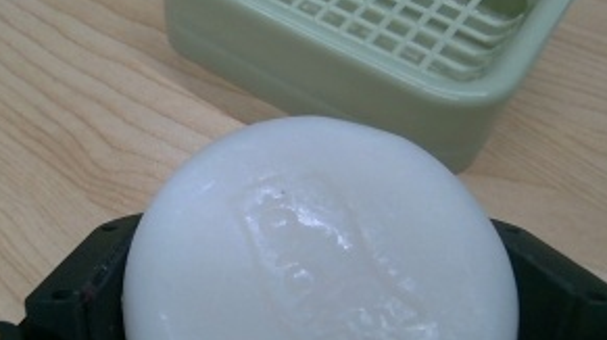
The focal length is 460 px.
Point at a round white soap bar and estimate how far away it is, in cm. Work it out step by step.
Pixel: (320, 309)
Edge pixels: (124, 297), (514, 297)
Apparent size = 514 − 124 = 390 px
Actual size ≈ 6.1 cm
Depth = focal length × actual size / apparent size = 460 × 6.1 / 390 = 7.2 cm
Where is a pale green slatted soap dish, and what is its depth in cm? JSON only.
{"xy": [301, 55], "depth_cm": 12.9}
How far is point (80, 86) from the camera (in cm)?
16.0
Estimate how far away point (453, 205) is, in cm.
7.4
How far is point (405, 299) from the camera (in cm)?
6.7
